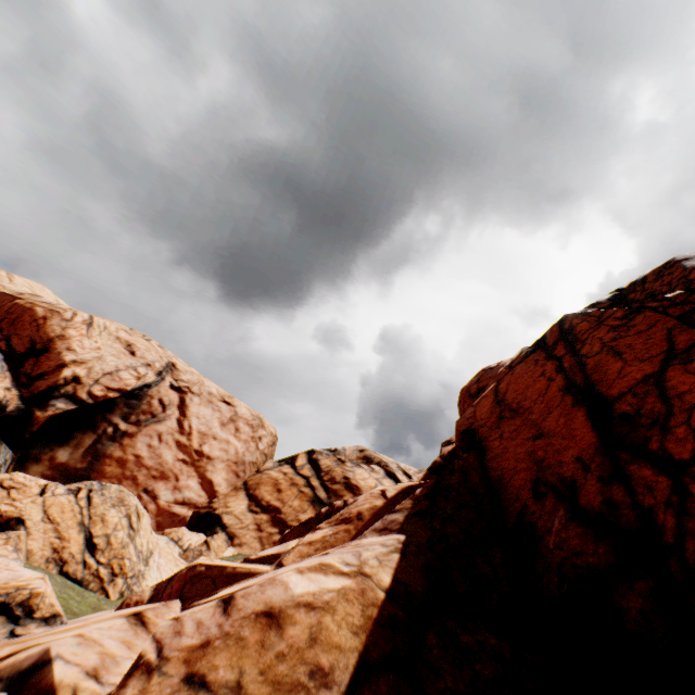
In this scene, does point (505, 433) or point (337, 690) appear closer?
point (337, 690)

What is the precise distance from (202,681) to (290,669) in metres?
1.30

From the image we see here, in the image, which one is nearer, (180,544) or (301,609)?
(301,609)

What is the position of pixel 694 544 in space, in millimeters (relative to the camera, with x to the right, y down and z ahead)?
(6388, 3629, 6398)

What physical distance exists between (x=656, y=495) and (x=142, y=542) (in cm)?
2372

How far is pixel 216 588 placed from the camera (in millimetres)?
11820

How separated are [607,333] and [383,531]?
30.0 ft

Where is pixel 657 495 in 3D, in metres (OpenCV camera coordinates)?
(6.55, 3.13, 7.34)

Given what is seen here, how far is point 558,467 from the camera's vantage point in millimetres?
9781

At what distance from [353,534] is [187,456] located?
83.2 feet

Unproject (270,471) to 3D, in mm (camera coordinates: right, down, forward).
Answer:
(-8131, 13206, 36906)

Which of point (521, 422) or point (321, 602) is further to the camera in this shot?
point (521, 422)

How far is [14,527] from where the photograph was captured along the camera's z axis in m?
15.6

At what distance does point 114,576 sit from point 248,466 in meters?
20.1

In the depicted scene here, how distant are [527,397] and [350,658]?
31.5 feet

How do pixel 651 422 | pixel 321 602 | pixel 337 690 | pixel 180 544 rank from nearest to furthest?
pixel 337 690 → pixel 321 602 → pixel 651 422 → pixel 180 544

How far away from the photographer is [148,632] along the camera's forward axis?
9.34 metres

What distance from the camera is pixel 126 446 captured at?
30000 millimetres

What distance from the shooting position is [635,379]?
9.07 m

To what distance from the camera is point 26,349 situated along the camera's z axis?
26.0 metres

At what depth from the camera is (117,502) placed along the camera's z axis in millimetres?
20219

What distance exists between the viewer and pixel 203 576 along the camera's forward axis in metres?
12.3

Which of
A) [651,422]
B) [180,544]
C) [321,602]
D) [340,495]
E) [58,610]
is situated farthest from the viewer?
[340,495]
